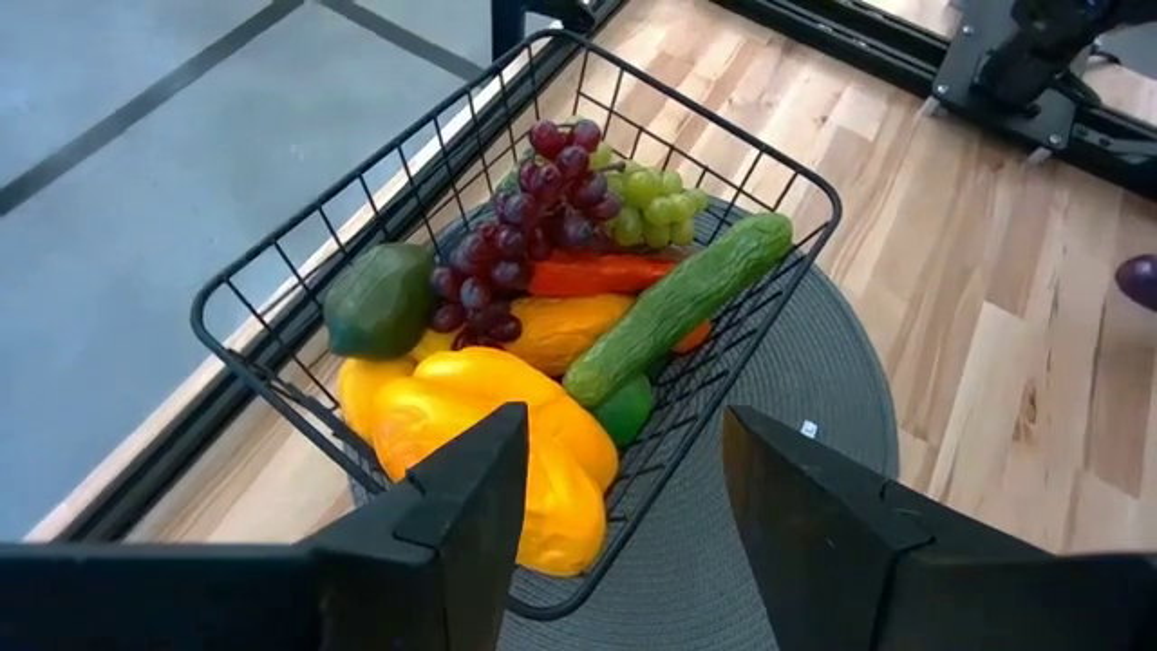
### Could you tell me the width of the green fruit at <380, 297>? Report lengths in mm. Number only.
59

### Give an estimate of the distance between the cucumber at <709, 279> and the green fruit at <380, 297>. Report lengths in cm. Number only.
18.2

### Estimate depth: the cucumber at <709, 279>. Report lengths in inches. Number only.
12.9

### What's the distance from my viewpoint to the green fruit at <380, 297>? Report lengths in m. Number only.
0.322

